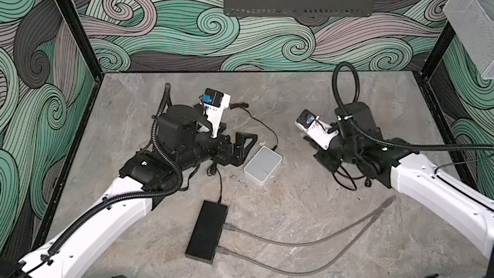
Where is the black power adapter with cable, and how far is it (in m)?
(212, 170), 0.985 m
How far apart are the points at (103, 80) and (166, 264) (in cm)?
69.9
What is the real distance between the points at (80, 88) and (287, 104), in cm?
70.7
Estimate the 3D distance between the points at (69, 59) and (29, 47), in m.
0.201
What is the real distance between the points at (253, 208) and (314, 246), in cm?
17.8
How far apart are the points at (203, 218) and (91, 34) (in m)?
0.727
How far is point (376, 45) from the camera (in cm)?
121.0
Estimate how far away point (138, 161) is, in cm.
57.7
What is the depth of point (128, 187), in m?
0.532
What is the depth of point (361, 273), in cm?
81.7
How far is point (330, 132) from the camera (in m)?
0.743
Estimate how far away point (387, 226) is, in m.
0.886
